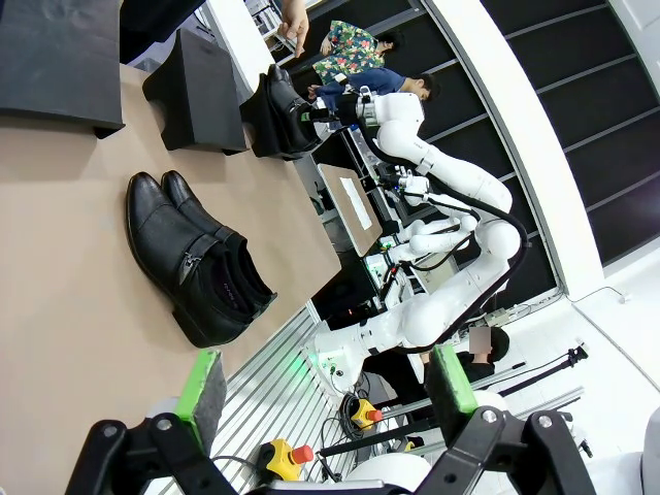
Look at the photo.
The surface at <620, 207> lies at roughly 3.71 metres from the camera.
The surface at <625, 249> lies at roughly 3.81 metres from the camera.
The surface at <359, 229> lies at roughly 2.28 metres from the camera.
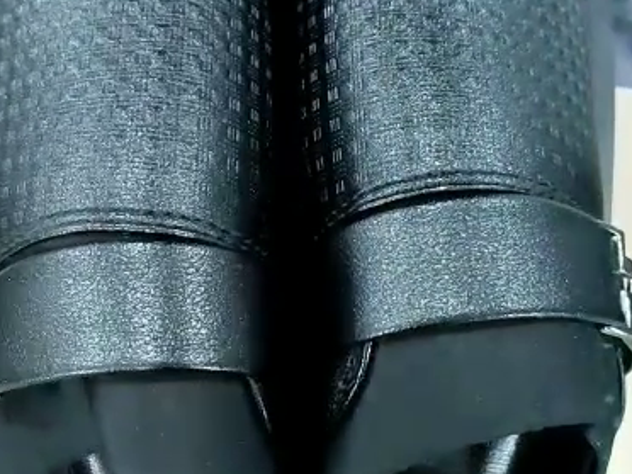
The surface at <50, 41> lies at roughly 0.10 metres from the camera.
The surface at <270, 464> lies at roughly 0.10 metres from the camera.
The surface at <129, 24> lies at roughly 0.10 metres from the camera.
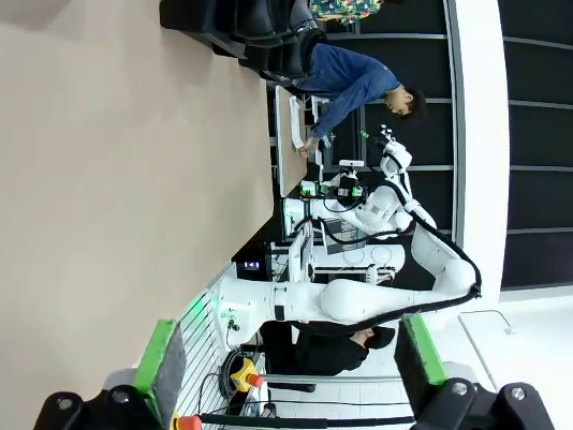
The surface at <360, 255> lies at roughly 3.53 metres from the camera.
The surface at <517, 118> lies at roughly 3.87 metres from the camera.
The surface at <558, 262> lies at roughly 4.18 metres from the camera.
